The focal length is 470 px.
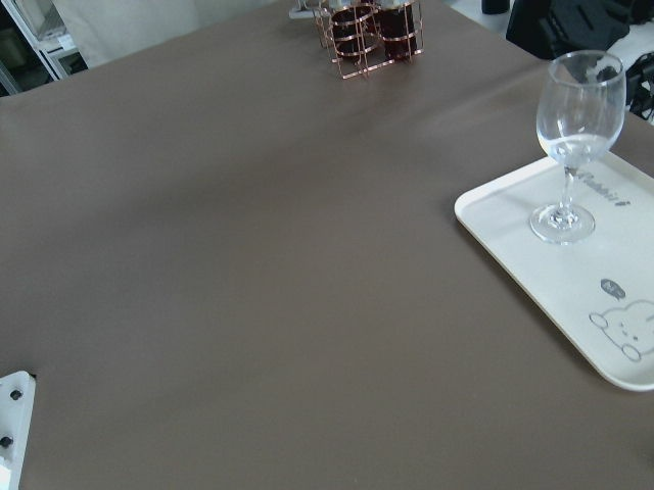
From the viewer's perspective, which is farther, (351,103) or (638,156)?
(351,103)

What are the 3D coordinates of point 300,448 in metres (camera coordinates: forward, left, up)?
(0.452, 0.026, -0.197)

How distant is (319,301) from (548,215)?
298mm

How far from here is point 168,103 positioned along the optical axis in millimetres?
1074

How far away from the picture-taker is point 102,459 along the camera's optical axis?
491mm

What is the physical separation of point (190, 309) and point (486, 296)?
36.6 cm

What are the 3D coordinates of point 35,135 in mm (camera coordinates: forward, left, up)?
(1125, 700, 259)

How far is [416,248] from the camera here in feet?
1.953

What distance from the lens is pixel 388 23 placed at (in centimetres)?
94.2

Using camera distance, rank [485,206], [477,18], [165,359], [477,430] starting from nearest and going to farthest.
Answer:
1. [477,430]
2. [165,359]
3. [485,206]
4. [477,18]

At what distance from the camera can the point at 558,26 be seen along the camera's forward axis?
33.22 inches

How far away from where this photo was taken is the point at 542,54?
863 millimetres

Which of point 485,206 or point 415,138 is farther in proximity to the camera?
point 415,138

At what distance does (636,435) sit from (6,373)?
70.6 centimetres

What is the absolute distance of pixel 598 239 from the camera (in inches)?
21.18

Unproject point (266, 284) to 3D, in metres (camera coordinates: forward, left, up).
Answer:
(0.613, 0.081, -0.053)

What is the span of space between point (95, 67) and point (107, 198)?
72.1cm

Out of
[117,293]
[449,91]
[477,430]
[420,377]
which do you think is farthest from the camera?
[449,91]

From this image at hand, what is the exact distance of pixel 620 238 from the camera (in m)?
0.532

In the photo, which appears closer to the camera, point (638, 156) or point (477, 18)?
point (638, 156)

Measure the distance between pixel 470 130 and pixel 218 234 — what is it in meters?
0.422

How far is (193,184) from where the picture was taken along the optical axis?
81.7 cm

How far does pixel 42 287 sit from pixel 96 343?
183mm
